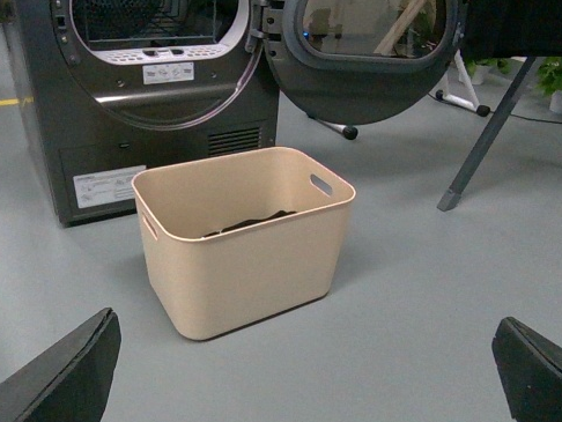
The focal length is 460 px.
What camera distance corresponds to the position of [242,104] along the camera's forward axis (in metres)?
1.145

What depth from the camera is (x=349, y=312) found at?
93.0cm

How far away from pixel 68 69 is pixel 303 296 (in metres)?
0.665

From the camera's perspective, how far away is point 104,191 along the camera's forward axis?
3.529ft

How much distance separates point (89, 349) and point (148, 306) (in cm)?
86.0

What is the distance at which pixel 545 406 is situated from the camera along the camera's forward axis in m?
0.084

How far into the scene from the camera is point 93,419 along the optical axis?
8.5cm

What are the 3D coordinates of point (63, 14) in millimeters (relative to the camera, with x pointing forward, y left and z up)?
(909, 428, 386)

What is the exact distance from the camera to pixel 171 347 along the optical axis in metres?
0.806

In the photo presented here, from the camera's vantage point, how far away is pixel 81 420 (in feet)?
0.264

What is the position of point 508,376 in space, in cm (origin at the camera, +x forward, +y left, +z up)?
(9.5, -4.7, -3.4)

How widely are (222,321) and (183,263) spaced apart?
0.153 m

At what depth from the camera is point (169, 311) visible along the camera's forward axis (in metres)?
0.841

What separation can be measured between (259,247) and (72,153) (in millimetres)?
521

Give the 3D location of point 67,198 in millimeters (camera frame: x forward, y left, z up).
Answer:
(1041, 490, 29)

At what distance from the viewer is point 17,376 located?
0.235ft

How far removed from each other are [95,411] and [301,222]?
2.347 feet
